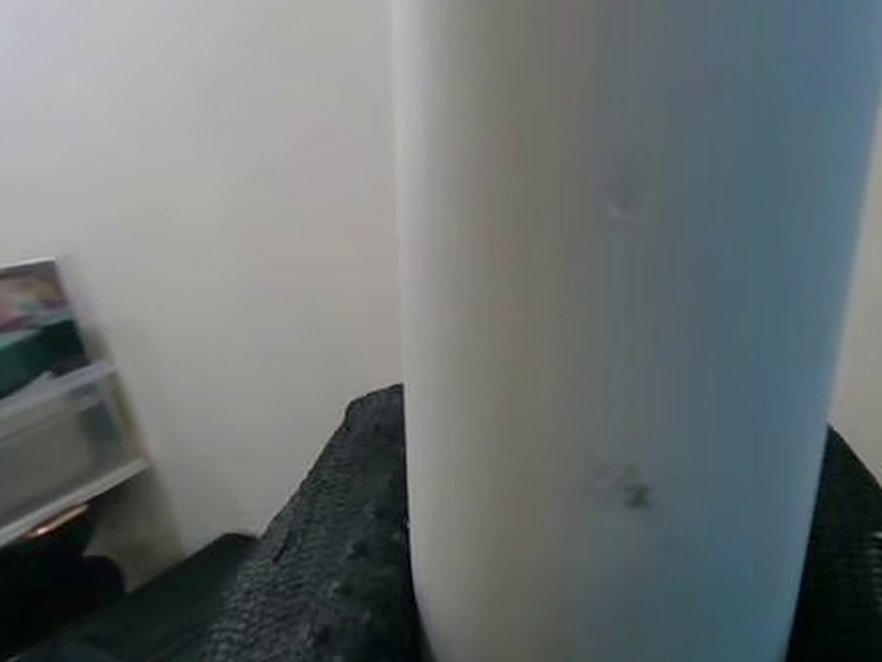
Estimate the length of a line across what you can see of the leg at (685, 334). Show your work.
True size ≈ 3.2 cm
Opposite edges: (403, 334), (840, 334)
Apparent size = 840 - 403 = 437 px
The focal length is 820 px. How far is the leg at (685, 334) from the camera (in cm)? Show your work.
Distance from the camera = focal length × true size / apparent size = 820 × 3.2 / 437 = 6.0 cm
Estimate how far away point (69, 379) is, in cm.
92.0
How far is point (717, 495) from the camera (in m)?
0.056
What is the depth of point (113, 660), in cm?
83.6
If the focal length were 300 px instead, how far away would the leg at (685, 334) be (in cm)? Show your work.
Distance from the camera = focal length × true size / apparent size = 300 × 3.2 / 437 = 2.2 cm
